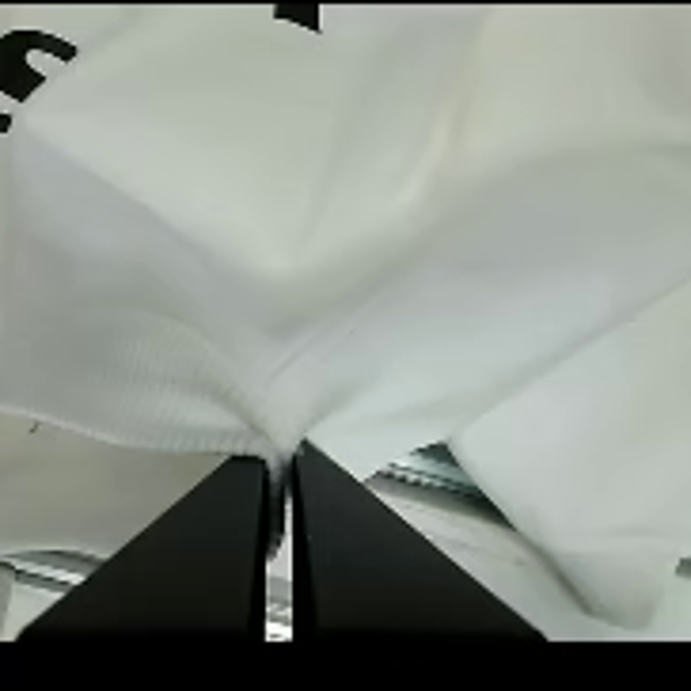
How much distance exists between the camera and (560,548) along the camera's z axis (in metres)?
0.433

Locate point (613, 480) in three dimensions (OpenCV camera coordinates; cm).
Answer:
(12.7, 6.4, 42.4)

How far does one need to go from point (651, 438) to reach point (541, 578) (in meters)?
0.094

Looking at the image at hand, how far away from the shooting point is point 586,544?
1.419 ft

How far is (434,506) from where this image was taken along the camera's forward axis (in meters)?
0.438

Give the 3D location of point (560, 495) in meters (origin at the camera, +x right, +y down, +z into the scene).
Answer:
(0.102, 0.072, 0.425)

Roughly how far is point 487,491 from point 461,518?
26mm

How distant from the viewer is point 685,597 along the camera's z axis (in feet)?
1.510

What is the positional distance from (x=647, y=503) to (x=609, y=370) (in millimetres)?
72

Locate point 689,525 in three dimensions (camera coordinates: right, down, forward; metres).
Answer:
(0.164, 0.087, 0.432)

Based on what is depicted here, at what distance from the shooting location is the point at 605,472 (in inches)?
16.66

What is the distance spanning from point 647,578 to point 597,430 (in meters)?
0.085

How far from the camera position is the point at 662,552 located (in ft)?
1.428

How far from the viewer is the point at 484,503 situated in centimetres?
44.0

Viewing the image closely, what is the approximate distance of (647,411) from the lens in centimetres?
41.5

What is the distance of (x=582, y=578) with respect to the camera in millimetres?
441
